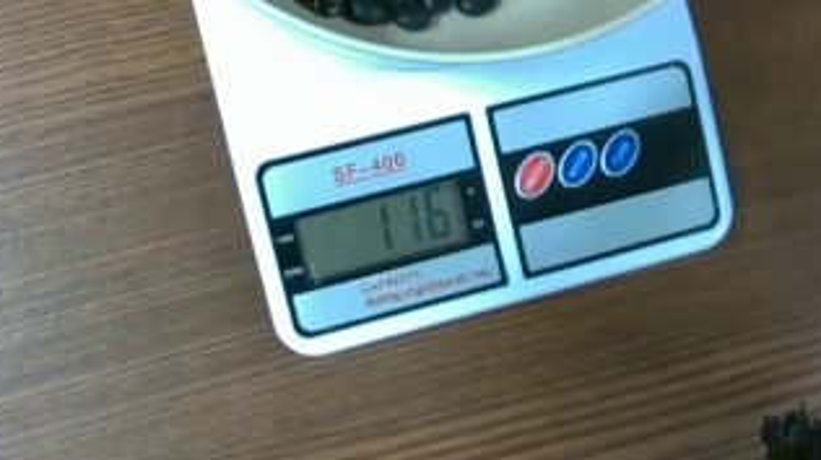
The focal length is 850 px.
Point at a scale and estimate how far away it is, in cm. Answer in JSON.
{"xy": [463, 191], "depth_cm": 26.3}
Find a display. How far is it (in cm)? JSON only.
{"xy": [393, 230], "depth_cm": 26.1}
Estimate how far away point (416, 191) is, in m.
0.261
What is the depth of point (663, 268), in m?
0.287
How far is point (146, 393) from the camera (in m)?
0.268
